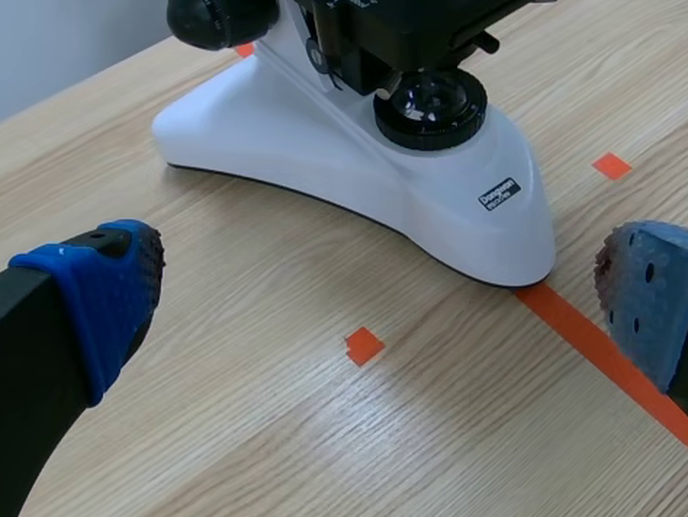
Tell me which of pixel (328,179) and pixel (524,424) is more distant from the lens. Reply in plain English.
Of the pair pixel (328,179) and pixel (524,424), the one farther out is pixel (328,179).
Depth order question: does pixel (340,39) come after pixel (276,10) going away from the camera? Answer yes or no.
no
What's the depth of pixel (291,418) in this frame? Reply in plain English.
Pixel (291,418) has a depth from the camera of 0.316 m.
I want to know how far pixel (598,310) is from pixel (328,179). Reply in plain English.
Straight-line distance, pixel (598,310) to pixel (328,179): 0.180 m.
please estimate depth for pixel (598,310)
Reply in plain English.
The estimated depth of pixel (598,310) from the camera is 0.333 m.
